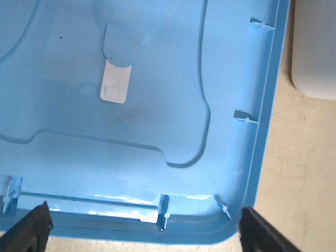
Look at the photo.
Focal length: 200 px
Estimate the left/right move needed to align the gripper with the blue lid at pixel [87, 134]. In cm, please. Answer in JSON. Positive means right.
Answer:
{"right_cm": -3.9}
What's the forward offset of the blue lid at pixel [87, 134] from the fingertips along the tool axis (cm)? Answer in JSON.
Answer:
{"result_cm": 5.5}
